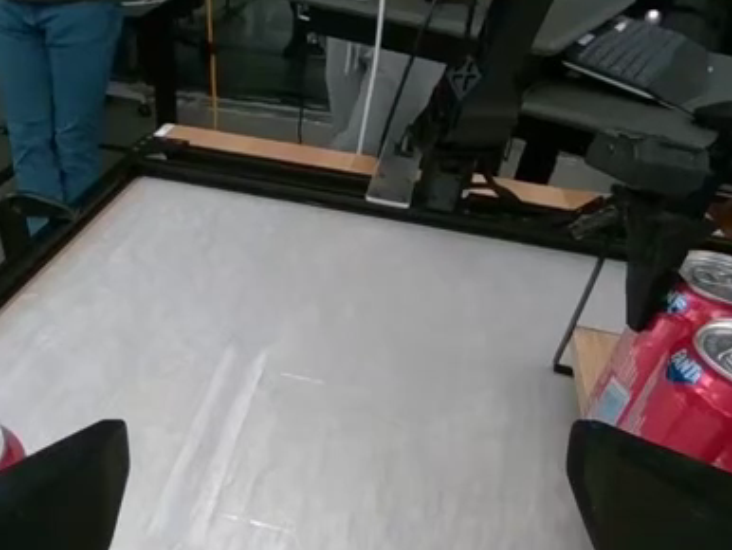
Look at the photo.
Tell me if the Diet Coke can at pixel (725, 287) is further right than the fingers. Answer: Yep
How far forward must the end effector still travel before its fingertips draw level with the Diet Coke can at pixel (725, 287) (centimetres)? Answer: Still 21.4 centimetres.
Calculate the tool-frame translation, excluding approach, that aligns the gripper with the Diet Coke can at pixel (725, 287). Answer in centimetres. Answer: You'd move 22.0 centimetres to the right and 2.9 centimetres down.
